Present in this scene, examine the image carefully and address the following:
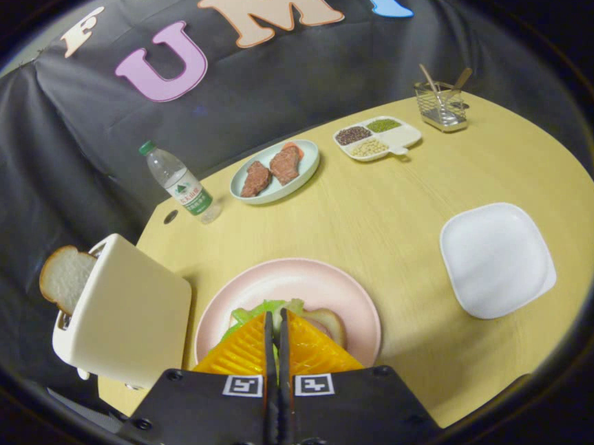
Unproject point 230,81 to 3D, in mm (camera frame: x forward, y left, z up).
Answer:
(542, 192, 500)

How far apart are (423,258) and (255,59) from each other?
710mm

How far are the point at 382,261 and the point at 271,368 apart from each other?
0.615 feet

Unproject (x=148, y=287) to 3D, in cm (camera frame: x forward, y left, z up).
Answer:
(22.8, 18.6, -9.5)

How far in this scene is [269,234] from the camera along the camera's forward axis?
13.52 inches

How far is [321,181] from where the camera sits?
0.391 m

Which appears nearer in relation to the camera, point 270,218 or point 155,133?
point 270,218

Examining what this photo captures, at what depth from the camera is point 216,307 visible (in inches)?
9.61

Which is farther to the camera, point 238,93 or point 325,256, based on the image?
point 238,93

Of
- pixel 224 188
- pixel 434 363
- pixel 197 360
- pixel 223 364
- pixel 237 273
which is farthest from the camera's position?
pixel 224 188

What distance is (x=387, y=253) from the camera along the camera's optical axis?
0.774ft

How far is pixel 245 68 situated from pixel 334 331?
75.0 cm

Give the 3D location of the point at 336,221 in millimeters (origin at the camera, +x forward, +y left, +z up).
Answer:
(307, -55, 2)

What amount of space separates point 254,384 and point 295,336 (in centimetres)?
5.2

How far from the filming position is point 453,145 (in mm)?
310

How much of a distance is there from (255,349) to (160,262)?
43.9 centimetres

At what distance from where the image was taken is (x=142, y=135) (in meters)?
0.609

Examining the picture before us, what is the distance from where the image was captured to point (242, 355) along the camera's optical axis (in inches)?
3.42

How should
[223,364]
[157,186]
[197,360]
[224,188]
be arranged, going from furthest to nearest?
[157,186] → [224,188] → [197,360] → [223,364]

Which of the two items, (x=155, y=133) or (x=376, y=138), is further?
(x=155, y=133)

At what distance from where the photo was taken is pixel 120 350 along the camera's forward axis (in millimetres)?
142

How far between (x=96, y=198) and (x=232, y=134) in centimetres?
60.4

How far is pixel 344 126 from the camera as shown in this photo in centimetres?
53.4
